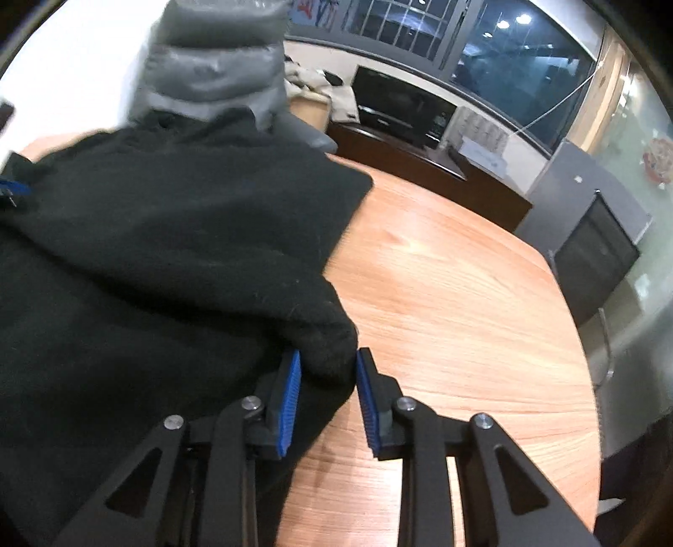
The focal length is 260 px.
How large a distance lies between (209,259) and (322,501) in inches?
6.00

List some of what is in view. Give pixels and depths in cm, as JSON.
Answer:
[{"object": "pullover", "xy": [168, 252], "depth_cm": 13.0}, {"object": "wooden table", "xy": [442, 316], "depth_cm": 22.2}, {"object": "black appliance", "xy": [403, 110], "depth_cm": 101.0}]

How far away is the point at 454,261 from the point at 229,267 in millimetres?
253

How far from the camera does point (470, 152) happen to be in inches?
44.21

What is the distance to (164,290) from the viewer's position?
0.119 meters

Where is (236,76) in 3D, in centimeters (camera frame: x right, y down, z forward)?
(-34.3, -78.7, 69.0)

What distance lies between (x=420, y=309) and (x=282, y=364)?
0.156 meters

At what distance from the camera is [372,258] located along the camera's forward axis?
24.4 cm

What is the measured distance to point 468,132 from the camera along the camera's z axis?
1.190 metres

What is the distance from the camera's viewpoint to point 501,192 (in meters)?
1.129

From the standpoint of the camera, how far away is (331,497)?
11.5cm

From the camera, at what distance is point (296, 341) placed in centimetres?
11.5

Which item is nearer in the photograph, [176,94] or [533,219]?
[176,94]

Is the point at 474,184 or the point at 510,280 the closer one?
the point at 510,280

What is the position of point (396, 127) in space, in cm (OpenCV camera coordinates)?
(33.4, -78.9, 108.5)

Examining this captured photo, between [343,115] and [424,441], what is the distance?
4.093 ft

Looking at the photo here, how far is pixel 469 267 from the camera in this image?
0.937 feet

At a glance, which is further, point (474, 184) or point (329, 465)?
point (474, 184)
